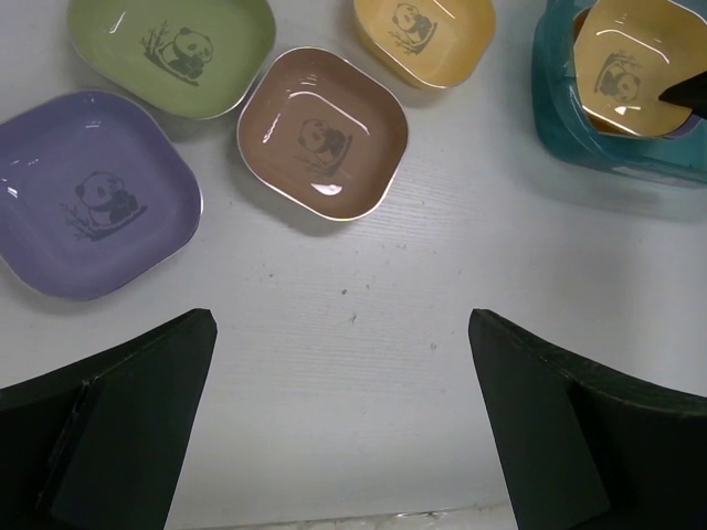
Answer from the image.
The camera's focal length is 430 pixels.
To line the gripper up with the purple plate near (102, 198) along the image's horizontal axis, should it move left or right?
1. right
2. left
2
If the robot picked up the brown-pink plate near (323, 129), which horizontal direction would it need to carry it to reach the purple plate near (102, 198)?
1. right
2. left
2
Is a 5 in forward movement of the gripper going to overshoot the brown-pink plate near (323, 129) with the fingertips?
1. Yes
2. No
2
